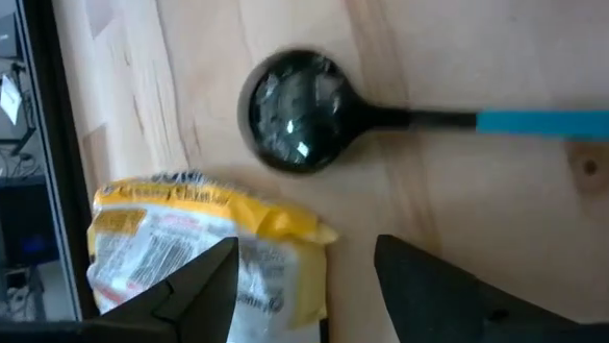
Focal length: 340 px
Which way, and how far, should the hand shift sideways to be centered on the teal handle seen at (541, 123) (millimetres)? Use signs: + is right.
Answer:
48
